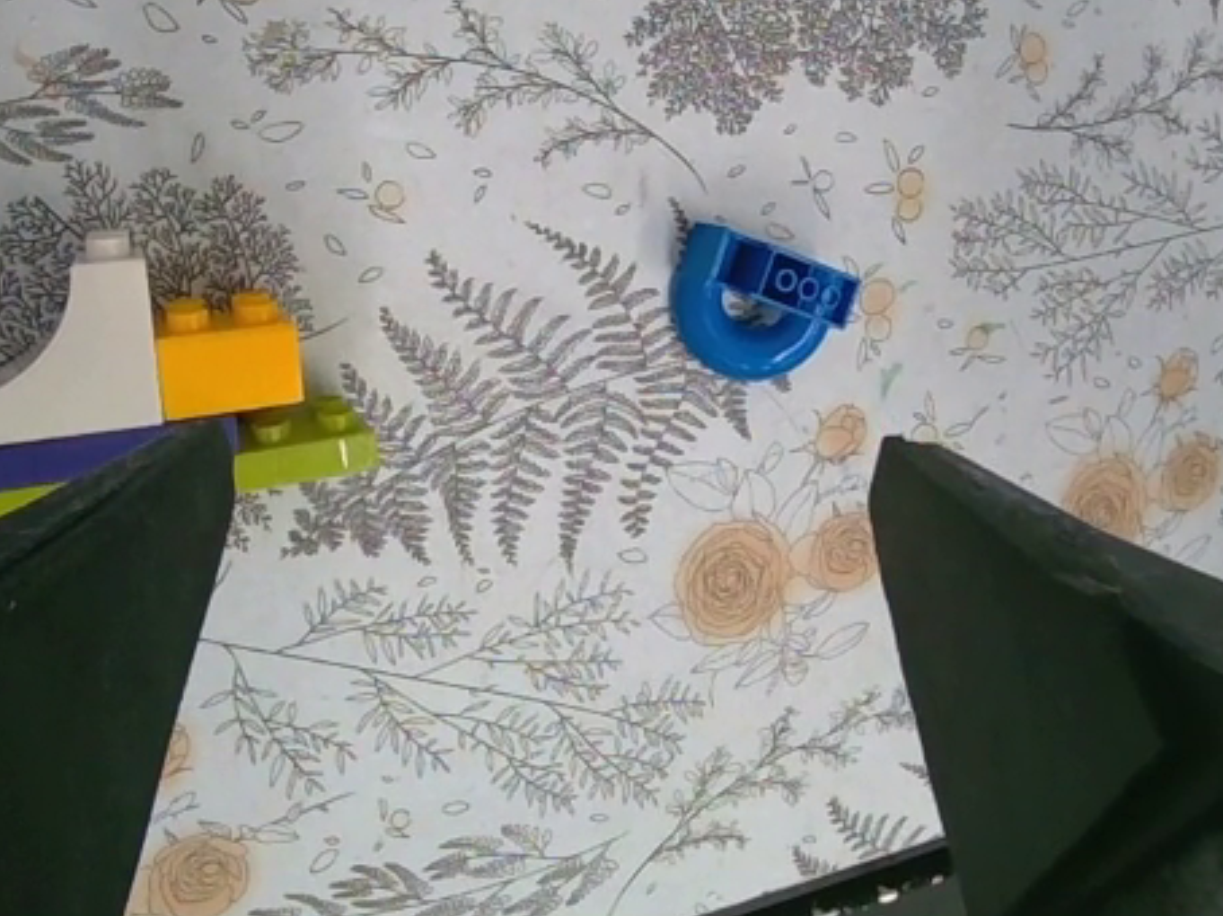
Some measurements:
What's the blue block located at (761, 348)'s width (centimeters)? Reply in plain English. The blue block located at (761, 348) has a width of 4.8 centimetres.
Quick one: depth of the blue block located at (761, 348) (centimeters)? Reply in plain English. Seen from the camera, the blue block located at (761, 348) lies at a depth of 33.5 centimetres.
